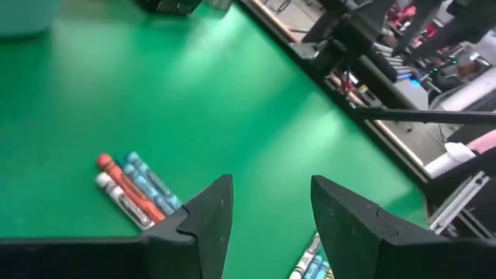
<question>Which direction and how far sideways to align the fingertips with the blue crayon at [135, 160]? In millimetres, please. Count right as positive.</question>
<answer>-100</answer>
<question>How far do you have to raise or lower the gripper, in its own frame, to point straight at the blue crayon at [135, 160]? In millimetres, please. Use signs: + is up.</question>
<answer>-25</answer>
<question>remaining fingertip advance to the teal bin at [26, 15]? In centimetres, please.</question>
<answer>11.9</answer>
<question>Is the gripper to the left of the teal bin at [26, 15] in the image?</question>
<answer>no</answer>
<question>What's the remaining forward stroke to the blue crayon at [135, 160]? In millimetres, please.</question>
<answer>82</answer>
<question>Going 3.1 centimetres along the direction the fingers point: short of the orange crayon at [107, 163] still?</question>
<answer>yes</answer>
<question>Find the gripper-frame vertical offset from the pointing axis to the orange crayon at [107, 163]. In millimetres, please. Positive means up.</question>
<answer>-22</answer>
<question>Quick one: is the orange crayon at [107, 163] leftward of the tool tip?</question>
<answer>yes</answer>
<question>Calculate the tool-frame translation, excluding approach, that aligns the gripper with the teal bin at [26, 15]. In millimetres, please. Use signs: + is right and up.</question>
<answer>-185, 82</answer>
